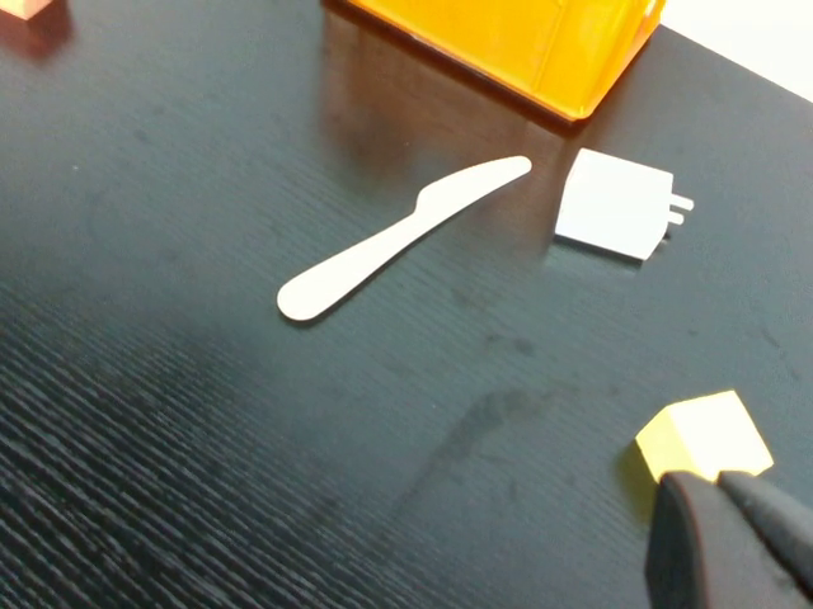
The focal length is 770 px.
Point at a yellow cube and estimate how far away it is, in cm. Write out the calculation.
Location: (705, 435)
Opposite edges: (642, 455), (756, 429)
Span in pixels = sqrt((756 - 642)^2 + (455 - 429)^2) = 117 px
Physical span: about 5.0 cm
Distance = focal length * physical span / span in pixels = 770 * 5.0 / 117 = 32.9 cm
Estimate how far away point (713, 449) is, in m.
0.33
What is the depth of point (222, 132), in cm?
42.6
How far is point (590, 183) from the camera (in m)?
0.41
